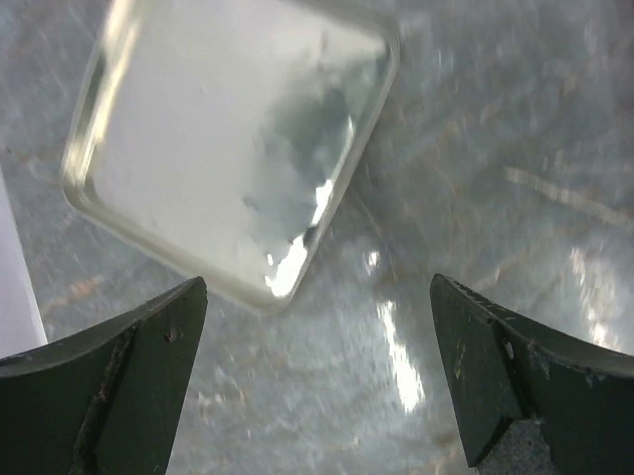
<question>From where this photo was taken, how far away is pixel <346, 415>? Roughly is fine.</question>
<answer>10 inches</answer>
<question>Estimate how far from the lens pixel <505, 74> is. Roughly is fine.</question>
<answer>8 inches</answer>
<question>I'm trying to figure out if pixel <166, 318> or pixel <255, 288> is closer to the camera. Which?</question>
<answer>pixel <166, 318></answer>
<question>I want to know how far pixel <508, 78> is from the camera. Roughly is fine.</question>
<answer>8 inches</answer>
<question>Please tell me the depth of pixel <371, 454> as seen from the camera. Roughly is fine.</question>
<answer>10 inches</answer>
